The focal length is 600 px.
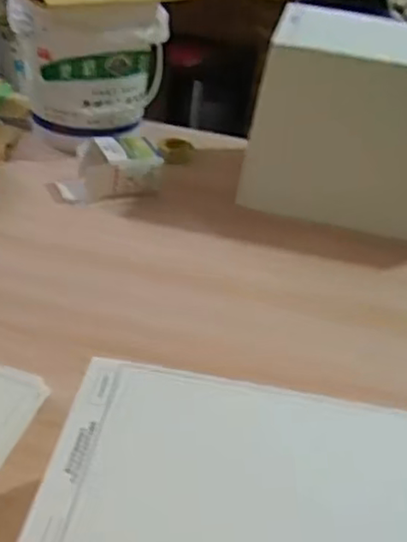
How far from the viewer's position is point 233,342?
0.770m

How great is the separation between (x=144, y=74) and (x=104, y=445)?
900mm

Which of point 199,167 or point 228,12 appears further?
point 228,12

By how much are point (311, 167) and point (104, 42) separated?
0.395 meters

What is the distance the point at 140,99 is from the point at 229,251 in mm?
541

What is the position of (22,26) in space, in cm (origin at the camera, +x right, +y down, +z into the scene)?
(-30.7, -39.9, 109.4)

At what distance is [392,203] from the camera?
965mm

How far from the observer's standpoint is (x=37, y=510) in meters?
0.370

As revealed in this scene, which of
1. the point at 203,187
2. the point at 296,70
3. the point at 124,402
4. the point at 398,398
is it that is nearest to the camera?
the point at 124,402

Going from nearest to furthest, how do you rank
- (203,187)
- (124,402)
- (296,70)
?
(124,402)
(296,70)
(203,187)

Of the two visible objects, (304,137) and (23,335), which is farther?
(304,137)

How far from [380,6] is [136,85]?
124.5 centimetres

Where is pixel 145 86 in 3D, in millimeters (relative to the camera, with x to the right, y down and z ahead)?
(-111, -332, 1208)

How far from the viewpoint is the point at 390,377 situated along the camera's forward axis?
734 millimetres

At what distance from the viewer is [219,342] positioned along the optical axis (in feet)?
2.521

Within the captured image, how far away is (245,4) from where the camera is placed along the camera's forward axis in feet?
8.136

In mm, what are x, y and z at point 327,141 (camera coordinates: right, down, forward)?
(184, -186, 979)

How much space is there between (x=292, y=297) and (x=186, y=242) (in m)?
0.151

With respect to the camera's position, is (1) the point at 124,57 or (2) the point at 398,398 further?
(1) the point at 124,57

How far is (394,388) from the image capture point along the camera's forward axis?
0.730 metres

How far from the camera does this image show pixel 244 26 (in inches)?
98.80

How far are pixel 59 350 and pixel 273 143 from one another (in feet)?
1.562

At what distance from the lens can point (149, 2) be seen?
1.114m
